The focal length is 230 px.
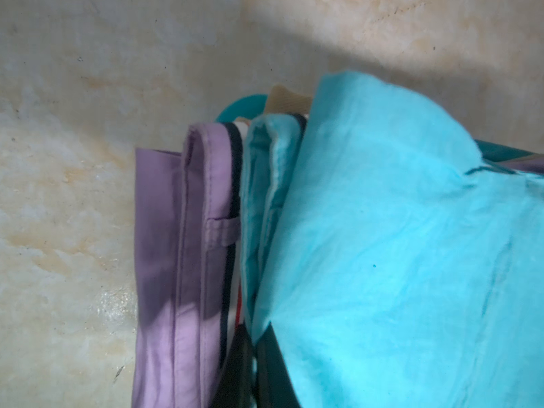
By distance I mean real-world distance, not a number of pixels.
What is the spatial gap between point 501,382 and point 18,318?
365 mm

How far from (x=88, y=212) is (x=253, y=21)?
22.3 centimetres

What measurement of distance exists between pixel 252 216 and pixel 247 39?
0.654ft

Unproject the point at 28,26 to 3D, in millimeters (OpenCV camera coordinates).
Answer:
(-183, -126, 161)

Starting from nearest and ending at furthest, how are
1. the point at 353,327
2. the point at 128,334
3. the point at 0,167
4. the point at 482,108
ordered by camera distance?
the point at 353,327 < the point at 0,167 < the point at 128,334 < the point at 482,108

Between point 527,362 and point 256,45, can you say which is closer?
point 527,362

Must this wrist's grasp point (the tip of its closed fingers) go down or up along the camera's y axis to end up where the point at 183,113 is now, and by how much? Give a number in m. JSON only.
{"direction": "up", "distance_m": 0.129}

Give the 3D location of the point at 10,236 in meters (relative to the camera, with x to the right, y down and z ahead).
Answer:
(-0.208, 0.024, 0.169)

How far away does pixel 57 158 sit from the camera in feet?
0.575

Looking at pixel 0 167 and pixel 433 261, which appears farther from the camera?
pixel 0 167

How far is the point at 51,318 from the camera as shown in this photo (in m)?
0.185

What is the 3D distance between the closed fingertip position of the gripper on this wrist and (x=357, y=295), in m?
0.047

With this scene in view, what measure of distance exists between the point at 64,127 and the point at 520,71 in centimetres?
59.8

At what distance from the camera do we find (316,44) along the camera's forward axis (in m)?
0.246

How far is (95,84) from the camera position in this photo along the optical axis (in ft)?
0.589

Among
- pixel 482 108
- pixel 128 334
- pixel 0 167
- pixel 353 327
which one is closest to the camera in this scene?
pixel 353 327

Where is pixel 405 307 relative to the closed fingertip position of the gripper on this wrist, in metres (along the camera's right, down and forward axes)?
(0.075, 0.000, 0.029)

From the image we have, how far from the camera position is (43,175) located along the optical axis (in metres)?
0.173

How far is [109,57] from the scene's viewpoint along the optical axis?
0.181 meters

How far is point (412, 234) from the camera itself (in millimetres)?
108

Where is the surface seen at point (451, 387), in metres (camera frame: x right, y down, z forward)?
(0.111, 0.107, 0.149)

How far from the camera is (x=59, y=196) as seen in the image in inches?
7.02

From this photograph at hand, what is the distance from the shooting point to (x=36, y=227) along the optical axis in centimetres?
17.5

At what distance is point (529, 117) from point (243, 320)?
557 millimetres

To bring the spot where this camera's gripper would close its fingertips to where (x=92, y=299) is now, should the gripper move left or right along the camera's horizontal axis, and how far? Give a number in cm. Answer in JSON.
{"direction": "left", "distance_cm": 15.5}

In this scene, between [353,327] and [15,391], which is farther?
[15,391]

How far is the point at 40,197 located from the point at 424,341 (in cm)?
28.7
